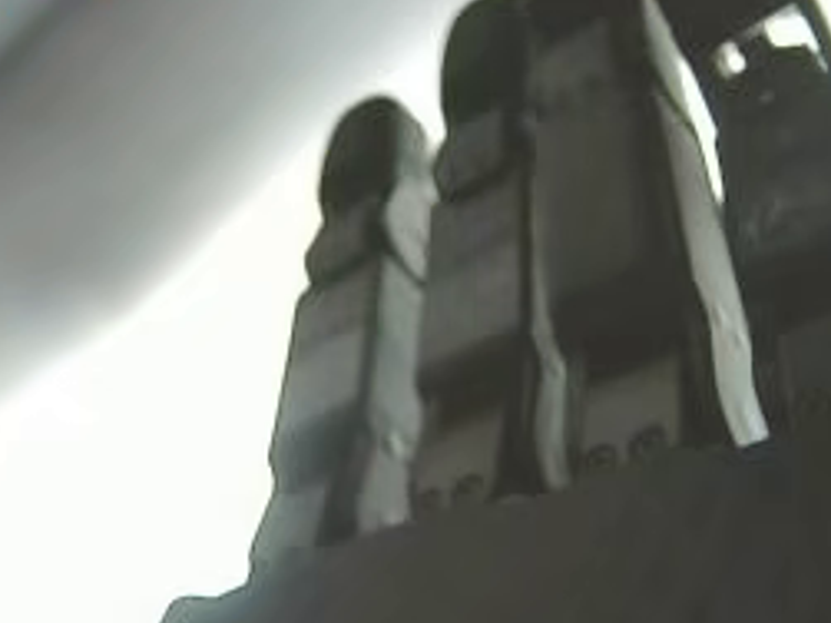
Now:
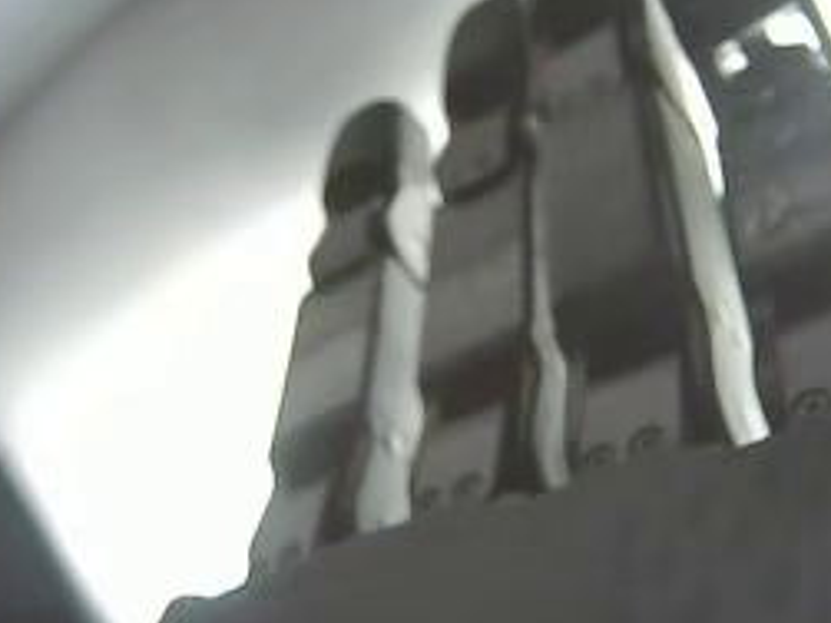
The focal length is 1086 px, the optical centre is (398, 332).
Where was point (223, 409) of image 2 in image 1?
[10, 554]
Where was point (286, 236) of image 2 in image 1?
[68, 380]
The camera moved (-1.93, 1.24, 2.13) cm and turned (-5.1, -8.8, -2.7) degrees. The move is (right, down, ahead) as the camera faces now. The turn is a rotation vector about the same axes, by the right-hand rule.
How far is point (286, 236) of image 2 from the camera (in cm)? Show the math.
Match in image 1: (68, 380)
Lens distortion: small
Corrected for the turn = (68, 380) rotated by (5.1, 8.8, 2.7) degrees = (244, 272)
Disparity in x = 244 − 286 = -42 px
Pixels from centre = 244 − 398 = -154 px
Depth = (focal length × move right − pixels from centre × move ahead) ÷ disparity = (1086 × (-1.93) − (-154) × 2.13) ÷ (-42) = (-2095.98 − (-328.02)) ÷ (-42) = -1767.96 ÷ (-42) = 42.1 cm
